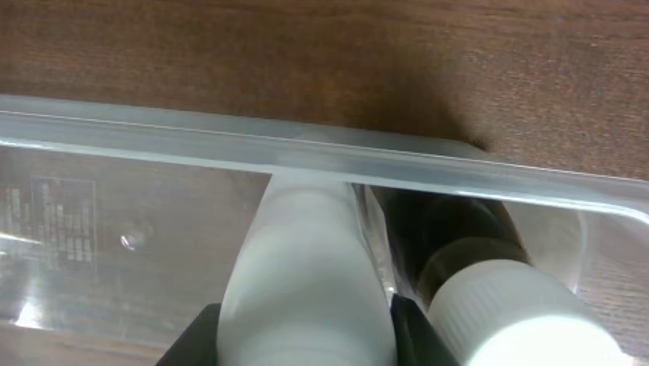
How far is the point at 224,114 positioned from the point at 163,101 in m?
0.027

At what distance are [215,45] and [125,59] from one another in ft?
0.128

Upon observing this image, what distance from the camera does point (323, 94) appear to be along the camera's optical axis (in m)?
0.183

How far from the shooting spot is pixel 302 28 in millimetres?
176

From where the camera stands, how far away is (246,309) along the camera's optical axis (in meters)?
0.084

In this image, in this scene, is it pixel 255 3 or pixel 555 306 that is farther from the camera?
pixel 255 3

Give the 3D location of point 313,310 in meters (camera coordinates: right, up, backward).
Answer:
(-0.002, -0.022, -0.080)

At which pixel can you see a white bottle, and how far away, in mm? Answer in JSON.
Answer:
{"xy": [303, 290], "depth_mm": 84}

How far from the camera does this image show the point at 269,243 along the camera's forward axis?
0.099m

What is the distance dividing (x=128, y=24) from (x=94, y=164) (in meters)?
0.063

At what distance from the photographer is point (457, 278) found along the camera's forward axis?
0.094 meters

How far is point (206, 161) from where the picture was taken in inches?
3.59

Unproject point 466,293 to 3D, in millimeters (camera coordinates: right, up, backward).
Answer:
(26, -21, -89)

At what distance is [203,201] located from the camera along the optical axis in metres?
0.196

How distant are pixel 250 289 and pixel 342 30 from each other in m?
0.121

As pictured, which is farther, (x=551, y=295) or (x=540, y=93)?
(x=540, y=93)

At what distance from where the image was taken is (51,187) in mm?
195
